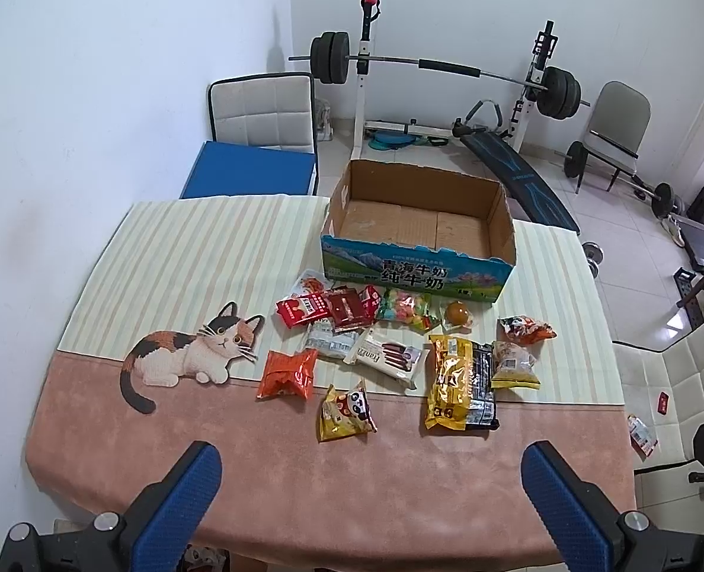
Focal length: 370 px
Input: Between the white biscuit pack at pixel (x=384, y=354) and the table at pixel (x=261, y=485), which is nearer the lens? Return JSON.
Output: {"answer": "table"}
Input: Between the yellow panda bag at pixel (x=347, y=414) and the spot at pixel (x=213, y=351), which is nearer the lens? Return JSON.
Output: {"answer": "yellow panda bag at pixel (x=347, y=414)"}
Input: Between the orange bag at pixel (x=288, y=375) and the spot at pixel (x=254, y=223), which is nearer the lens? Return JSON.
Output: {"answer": "orange bag at pixel (x=288, y=375)"}
